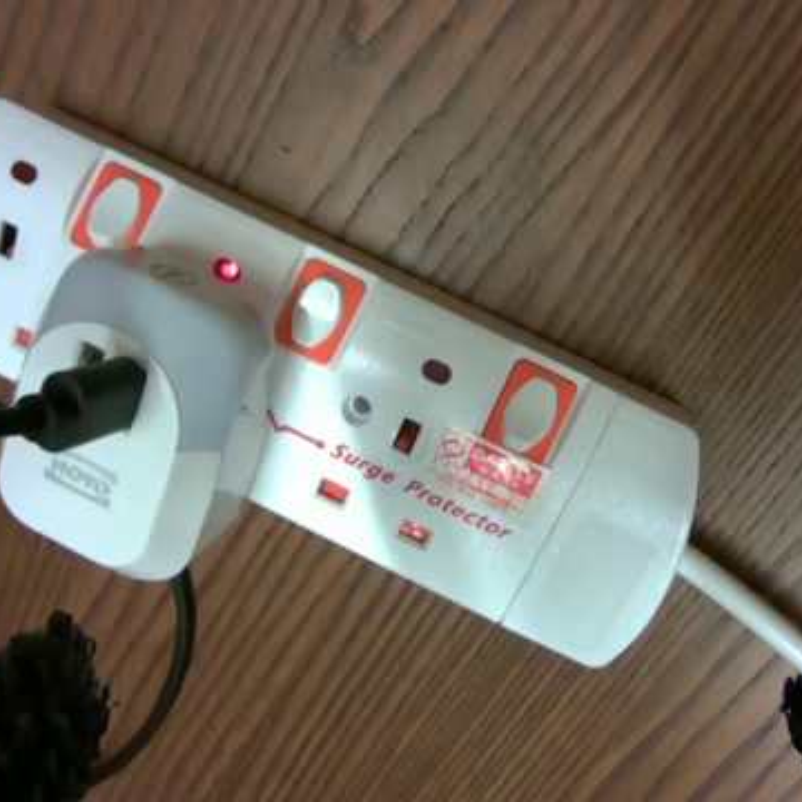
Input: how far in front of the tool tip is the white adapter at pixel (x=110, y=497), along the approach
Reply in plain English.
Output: The remaining forward travel before the fingers are even with the white adapter at pixel (x=110, y=497) is 5.5 cm.
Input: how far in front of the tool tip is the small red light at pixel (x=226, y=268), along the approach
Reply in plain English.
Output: The remaining forward travel before the fingers are even with the small red light at pixel (x=226, y=268) is 9.4 cm.
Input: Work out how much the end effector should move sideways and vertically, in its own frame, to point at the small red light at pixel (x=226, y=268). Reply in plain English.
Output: To line the gripper up with the small red light at pixel (x=226, y=268) in its own frame, it should move 5.6 cm left and 2.8 cm up.
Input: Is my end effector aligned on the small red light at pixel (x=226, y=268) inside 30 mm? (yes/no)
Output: no
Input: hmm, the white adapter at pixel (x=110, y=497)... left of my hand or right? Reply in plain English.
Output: To grasp the white adapter at pixel (x=110, y=497), the jaws have to slide left.
